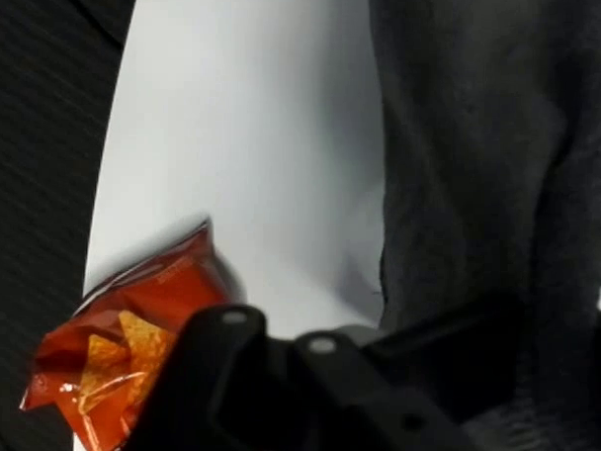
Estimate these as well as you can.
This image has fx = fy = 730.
Please report the distance between the lens and the red chip bag at pixel column 130, row 333. -> 33.4 cm.
I need to know which of the point at column 147, row 145 and the point at column 209, row 347 is farther from the camera. -> The point at column 147, row 145.
Find the depth of the point at column 72, row 197. -> 127.8 cm.
How far away does the point at column 117, row 181 sit from the point where this was shot? -> 35.5 cm.
How far away does the point at column 244, row 161 sit from the point where this was shot? -> 33.8 cm.
Give me the depth of the point at column 6, row 253. -> 133.6 cm.
What's the depth to the point at column 211, row 47? -> 32.9 cm.
Kindly provide the distance between the point at column 117, row 181 and the red chip bag at pixel column 130, row 333. -> 7.4 cm.
